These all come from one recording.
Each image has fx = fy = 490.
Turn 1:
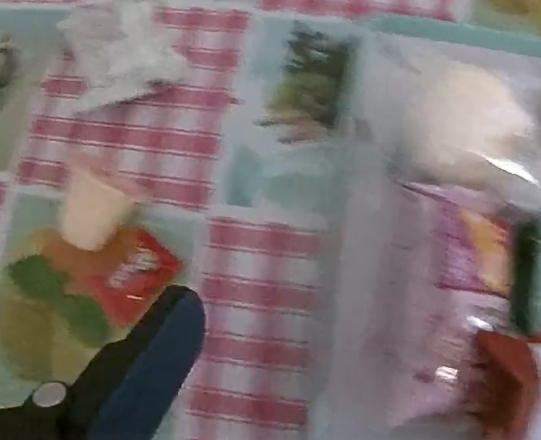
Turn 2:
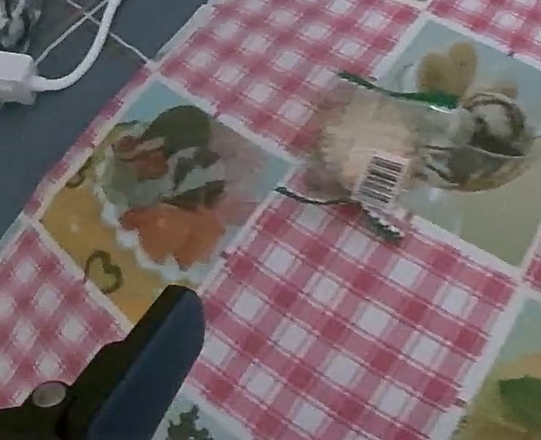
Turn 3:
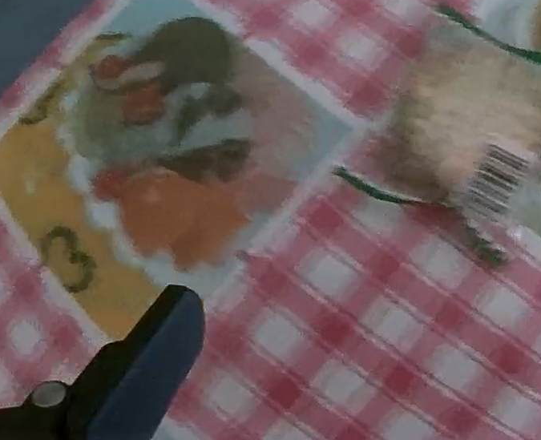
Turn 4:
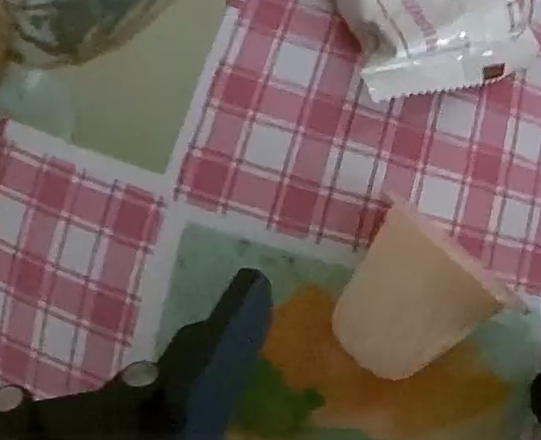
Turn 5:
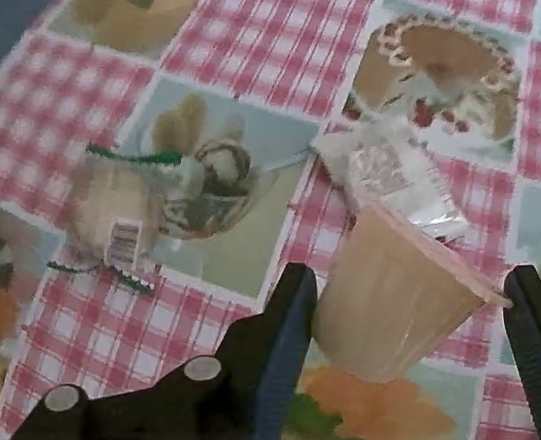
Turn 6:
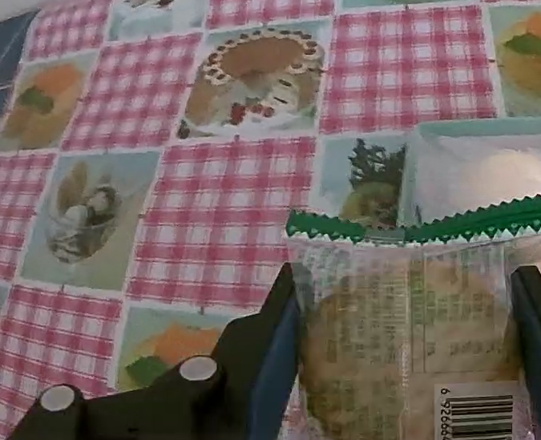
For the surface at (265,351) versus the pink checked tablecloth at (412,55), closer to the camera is the surface at (265,351).
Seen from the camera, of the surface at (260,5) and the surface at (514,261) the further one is the surface at (260,5).
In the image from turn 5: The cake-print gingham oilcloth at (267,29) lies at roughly 336 millimeters from the camera.
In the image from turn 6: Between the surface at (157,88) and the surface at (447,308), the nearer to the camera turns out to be the surface at (447,308).
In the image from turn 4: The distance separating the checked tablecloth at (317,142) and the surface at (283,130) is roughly 10 millimeters.
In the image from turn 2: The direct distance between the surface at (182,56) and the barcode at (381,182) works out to 165 millimeters.
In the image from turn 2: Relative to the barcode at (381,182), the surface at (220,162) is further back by 48 millimeters.
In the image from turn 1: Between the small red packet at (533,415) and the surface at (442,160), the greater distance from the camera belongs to the surface at (442,160).
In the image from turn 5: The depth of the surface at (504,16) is 324 millimeters.
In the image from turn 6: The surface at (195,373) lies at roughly 82 millimeters from the camera.
